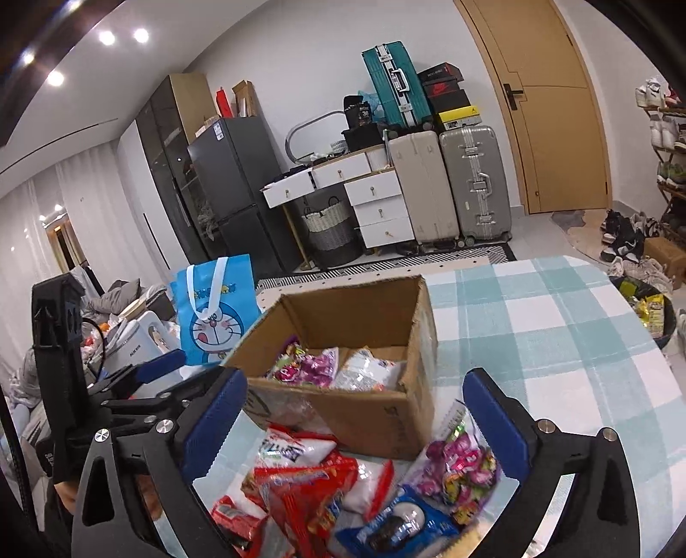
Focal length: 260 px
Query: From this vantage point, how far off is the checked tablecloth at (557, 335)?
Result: 25.8 cm
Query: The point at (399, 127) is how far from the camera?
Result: 140.2 cm
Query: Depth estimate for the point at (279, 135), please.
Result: 202.8 cm
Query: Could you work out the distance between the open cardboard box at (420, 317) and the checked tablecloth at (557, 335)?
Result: 20.7 cm
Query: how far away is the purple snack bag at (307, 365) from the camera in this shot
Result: 29.8 cm
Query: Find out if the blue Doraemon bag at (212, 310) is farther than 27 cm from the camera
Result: yep
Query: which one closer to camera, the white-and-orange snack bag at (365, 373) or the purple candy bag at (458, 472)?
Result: the purple candy bag
